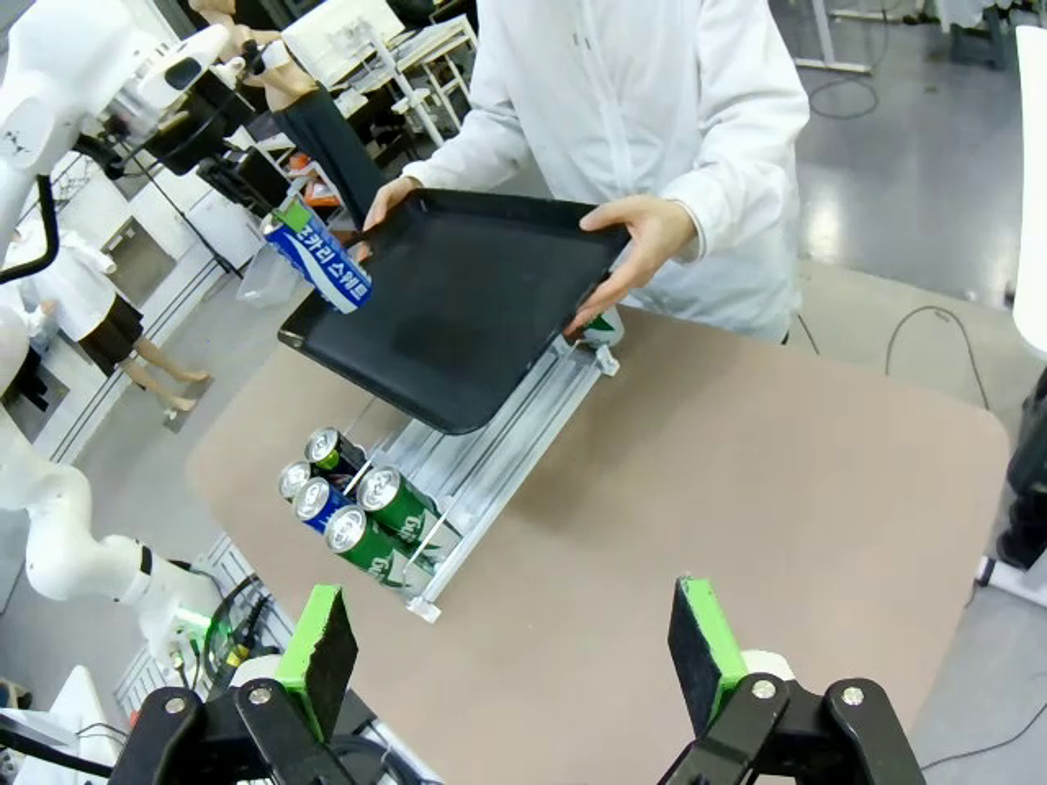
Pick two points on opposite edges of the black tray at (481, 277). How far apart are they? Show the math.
True size ≈ 27.8 cm
Opposite edges: (370, 391), (527, 199)
Apparent size = √((527 - 370)² + (391 - 199)²) = 248 px
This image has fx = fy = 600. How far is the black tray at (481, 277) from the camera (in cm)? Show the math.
Depth = focal length · true size / apparent size = 600 · 27.8 / 248 = 67.3 cm
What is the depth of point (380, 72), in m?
2.649
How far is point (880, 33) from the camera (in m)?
2.605
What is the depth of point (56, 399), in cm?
330.4
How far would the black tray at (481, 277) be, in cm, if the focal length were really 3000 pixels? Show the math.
Depth = focal length · true size / apparent size = 3000 · 27.8 / 248 = 336.3 cm
